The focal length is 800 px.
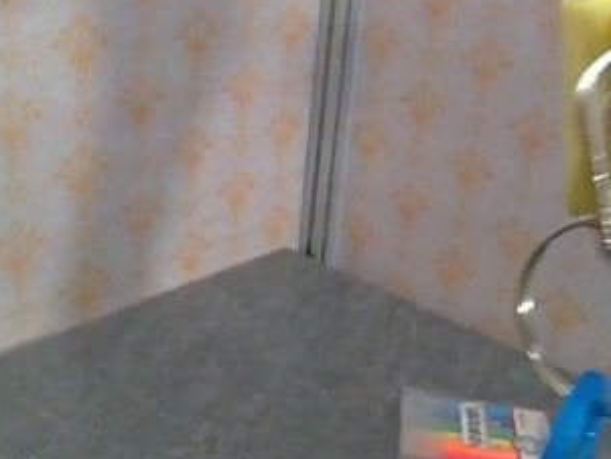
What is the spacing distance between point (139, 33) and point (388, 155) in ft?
1.148

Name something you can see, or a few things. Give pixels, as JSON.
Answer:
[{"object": "thin metal keyring", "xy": [555, 344]}]

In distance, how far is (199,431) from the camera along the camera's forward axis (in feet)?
2.222

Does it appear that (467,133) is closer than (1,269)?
No

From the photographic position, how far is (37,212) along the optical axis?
75.5 centimetres

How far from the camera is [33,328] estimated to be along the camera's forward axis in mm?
788

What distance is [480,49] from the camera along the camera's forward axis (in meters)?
0.868

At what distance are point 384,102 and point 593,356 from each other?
37.7 cm

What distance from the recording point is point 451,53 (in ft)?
2.927

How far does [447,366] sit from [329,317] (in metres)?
0.144

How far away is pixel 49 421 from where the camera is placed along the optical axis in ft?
2.202

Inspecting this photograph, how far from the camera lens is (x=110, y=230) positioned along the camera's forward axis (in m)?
0.827

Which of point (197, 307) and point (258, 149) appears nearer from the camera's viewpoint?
point (197, 307)

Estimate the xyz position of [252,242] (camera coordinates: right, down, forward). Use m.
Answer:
(-0.066, 0.016, 1.005)

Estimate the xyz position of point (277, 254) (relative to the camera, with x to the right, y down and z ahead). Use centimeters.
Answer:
(-3.6, 3.2, 102.1)

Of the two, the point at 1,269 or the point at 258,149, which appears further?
the point at 258,149

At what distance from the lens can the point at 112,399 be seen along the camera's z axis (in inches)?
27.94

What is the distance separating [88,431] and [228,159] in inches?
14.71
